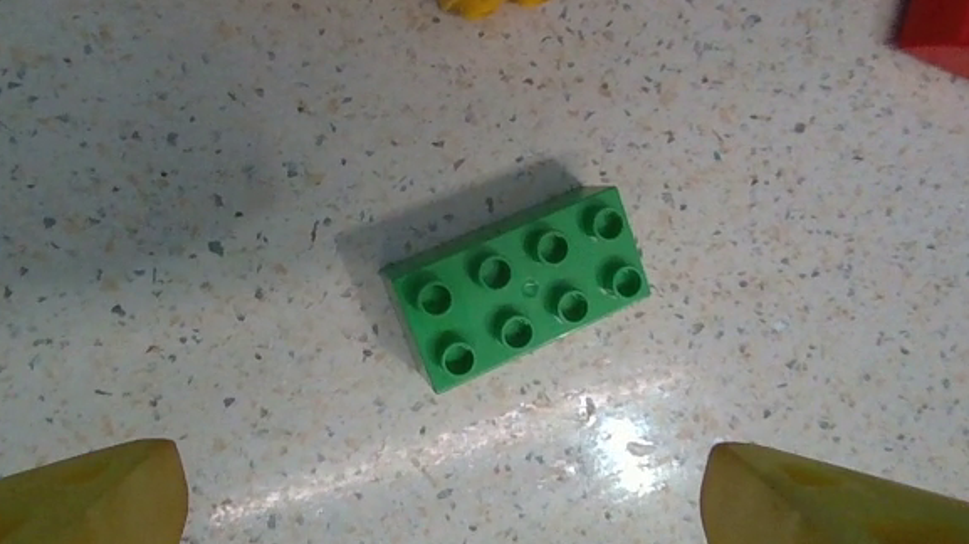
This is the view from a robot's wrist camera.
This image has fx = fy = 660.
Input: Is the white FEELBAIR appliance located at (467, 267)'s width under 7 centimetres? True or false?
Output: I can't find the white FEELBAIR appliance in this picture.
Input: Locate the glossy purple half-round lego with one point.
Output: This photo doesn't show any glossy purple half-round lego.
